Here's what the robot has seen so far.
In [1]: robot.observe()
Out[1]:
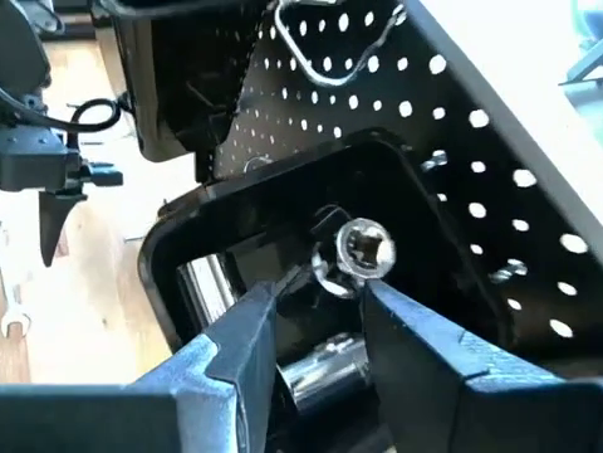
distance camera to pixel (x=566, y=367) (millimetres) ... 131
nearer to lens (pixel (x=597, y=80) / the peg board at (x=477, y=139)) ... peg board at (x=477, y=139)
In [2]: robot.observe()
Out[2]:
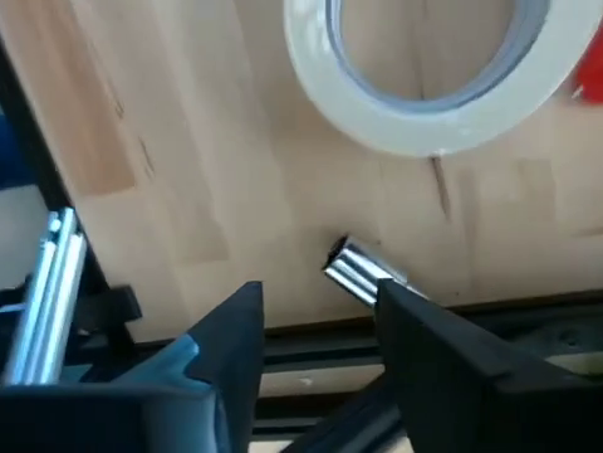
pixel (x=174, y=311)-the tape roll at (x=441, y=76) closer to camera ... tape roll at (x=441, y=76)
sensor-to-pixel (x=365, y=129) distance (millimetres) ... 174
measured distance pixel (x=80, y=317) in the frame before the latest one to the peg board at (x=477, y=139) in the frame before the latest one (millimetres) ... 466
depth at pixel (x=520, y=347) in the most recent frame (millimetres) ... 213
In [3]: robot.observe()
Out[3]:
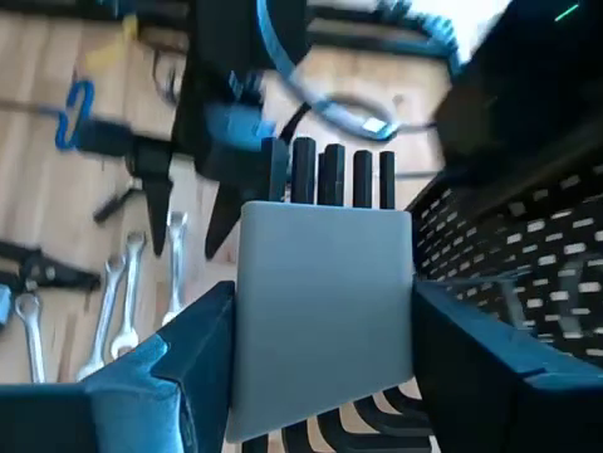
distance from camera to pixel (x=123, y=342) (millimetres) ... 407
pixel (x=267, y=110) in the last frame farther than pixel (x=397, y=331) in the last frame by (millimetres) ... 453
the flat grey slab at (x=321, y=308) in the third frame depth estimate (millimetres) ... 94
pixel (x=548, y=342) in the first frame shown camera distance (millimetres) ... 142
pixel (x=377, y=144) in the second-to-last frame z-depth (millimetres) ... 175
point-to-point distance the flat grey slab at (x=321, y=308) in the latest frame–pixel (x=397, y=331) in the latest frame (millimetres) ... 19
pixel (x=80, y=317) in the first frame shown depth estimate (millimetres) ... 456
